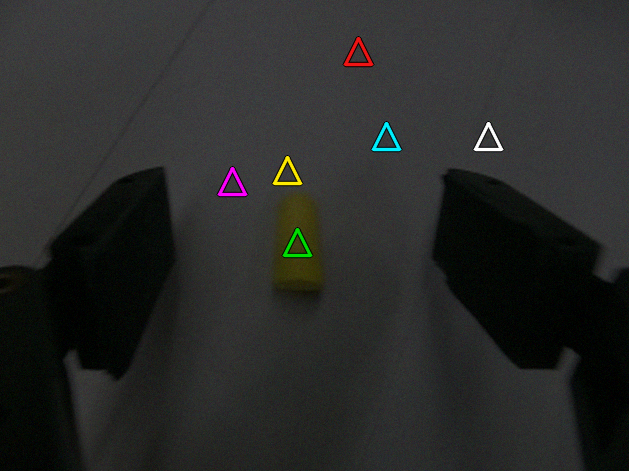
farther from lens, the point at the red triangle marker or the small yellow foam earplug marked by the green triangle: The point at the red triangle marker.
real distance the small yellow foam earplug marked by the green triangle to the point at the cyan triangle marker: 4.8cm.
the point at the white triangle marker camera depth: 13.5cm.
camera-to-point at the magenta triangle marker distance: 11.6cm.
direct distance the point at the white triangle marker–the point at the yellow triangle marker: 6.3cm.
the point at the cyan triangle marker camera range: 12.9cm.
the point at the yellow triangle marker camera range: 12.0cm.
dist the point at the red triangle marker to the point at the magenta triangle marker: 6.0cm.
